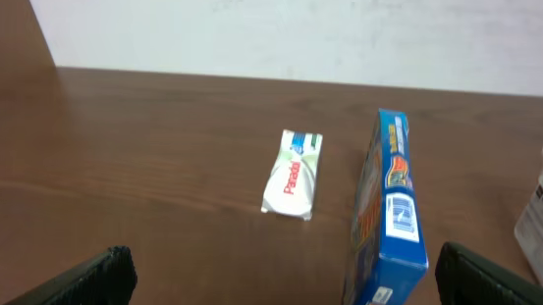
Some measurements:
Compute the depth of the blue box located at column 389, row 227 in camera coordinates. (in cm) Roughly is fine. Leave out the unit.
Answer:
18
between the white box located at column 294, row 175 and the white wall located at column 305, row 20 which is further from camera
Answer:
white wall
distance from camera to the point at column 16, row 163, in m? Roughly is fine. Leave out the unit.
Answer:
0.40
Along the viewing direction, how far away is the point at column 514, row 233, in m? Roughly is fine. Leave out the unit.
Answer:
0.30
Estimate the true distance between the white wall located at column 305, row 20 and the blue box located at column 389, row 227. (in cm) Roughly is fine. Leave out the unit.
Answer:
45
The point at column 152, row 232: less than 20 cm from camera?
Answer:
No.
